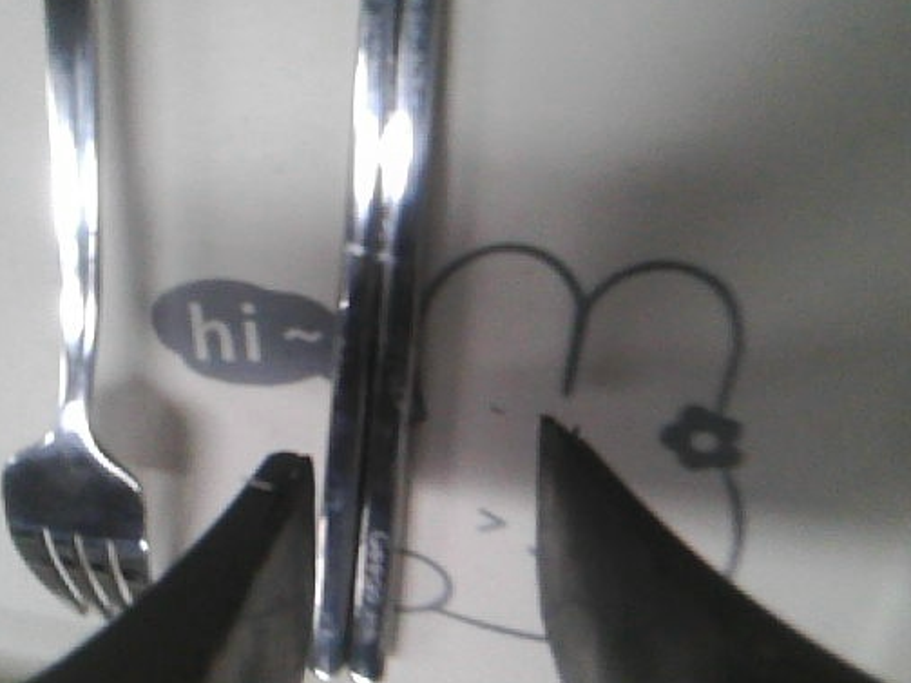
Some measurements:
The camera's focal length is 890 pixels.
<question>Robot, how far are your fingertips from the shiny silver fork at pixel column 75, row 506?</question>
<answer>About 2.4 in.</answer>
